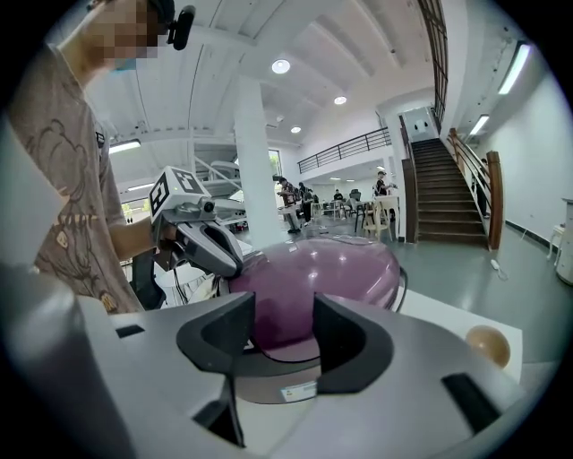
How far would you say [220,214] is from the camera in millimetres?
1291

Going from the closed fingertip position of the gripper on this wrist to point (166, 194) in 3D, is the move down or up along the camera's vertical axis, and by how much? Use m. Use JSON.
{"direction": "up", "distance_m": 0.097}

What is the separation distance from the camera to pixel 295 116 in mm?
6049

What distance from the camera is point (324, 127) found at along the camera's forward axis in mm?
6165

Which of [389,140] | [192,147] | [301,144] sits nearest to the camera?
[192,147]

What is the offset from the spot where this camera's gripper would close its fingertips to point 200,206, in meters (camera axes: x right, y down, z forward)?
(-0.130, -0.086, 0.090)

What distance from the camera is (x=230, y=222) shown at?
1.308m

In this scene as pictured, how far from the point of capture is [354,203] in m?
2.943

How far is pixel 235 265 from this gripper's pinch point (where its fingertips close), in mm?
81

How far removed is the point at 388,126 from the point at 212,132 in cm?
321.6

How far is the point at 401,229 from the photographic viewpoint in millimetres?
1787

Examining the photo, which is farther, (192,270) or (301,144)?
(301,144)

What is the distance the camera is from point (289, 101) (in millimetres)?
4879

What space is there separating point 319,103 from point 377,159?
398.4 cm

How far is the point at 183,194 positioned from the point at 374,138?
24.097 ft

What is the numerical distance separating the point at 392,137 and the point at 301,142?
722.8cm

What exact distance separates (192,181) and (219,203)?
1.204 meters

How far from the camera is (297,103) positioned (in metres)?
5.083

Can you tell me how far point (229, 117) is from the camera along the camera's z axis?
168.6 cm

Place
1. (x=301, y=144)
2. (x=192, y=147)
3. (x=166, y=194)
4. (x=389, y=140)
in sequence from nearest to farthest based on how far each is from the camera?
1. (x=166, y=194)
2. (x=192, y=147)
3. (x=389, y=140)
4. (x=301, y=144)

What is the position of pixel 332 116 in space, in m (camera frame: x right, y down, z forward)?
(2.418, -5.779, 5.653)

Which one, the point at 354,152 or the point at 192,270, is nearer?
the point at 192,270

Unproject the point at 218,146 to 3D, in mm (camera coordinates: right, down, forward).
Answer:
(-743, -895, 1279)

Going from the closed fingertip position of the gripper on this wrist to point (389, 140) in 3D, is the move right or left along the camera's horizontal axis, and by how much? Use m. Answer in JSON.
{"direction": "right", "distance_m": 4.449}

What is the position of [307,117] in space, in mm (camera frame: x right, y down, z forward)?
(1190, -6058, 6243)

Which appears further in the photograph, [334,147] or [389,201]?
[334,147]

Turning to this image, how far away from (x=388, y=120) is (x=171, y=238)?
9.520 ft
